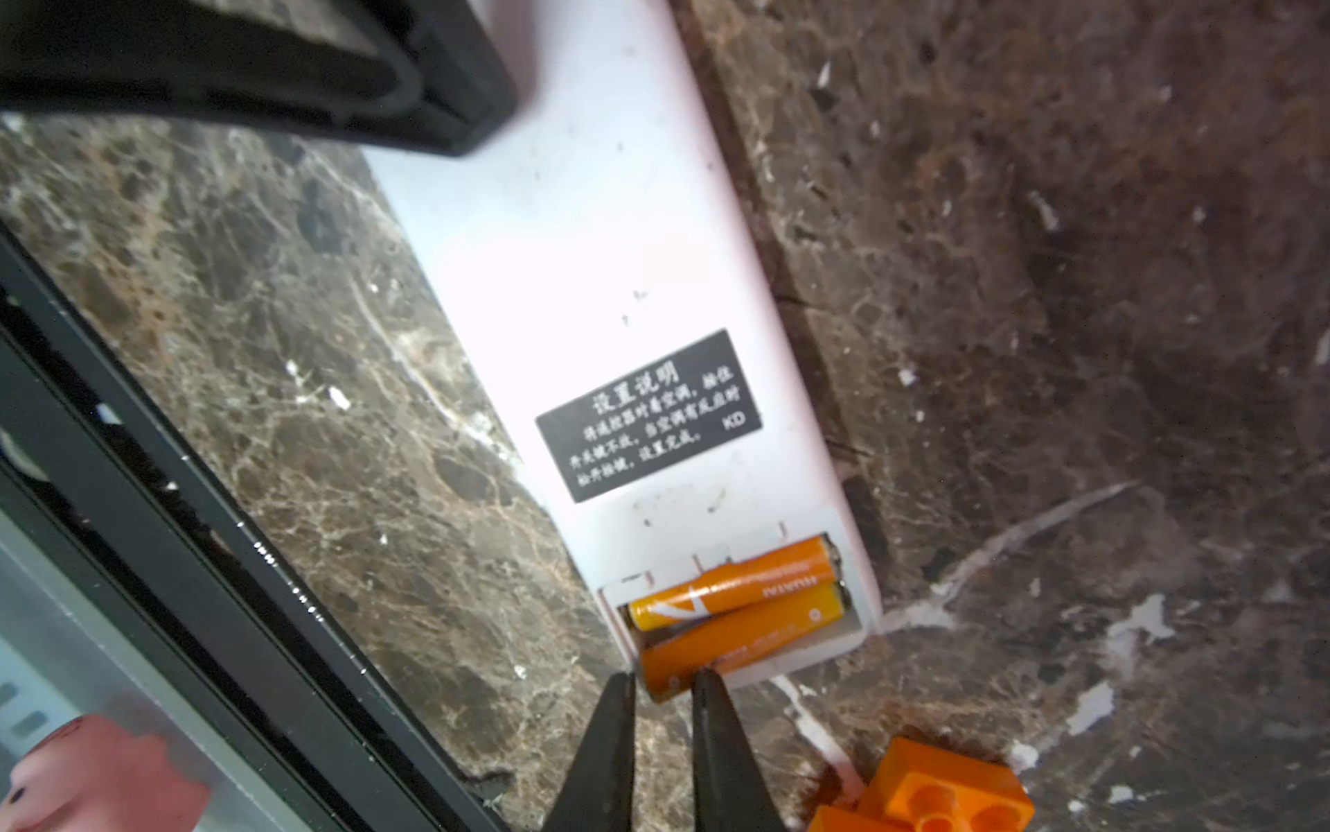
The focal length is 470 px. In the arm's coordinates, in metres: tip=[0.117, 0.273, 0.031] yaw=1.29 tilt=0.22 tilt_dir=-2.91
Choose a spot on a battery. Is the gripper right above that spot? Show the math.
Battery: at (749, 635)
Spot straight below the gripper: (655, 693)
Error right in the picture ≈ 0.019 m
Error up in the picture ≈ 0.013 m
Picture right, in the arm's axes = (cos(yaw), sin(yaw)) = (cos(1.29), sin(1.29)) = (0.277, 0.961)
Picture up, in the arm's axes = (-sin(yaw), cos(yaw)) = (-0.961, 0.277)
Move = error right × picture right + error up × picture up = 0.019 × (0.277, 0.961) + 0.013 × (-0.961, 0.277) = (-0.007, 0.022) m
Goal = tip + move = (0.117, 0.273) + (-0.007, 0.022) = (0.110, 0.295) m
Length of the move = √((-0.007)² + 0.022²) = 0.023 m
Lined up (within 0.02 m)? 0.023 ≥ 0.02, so no
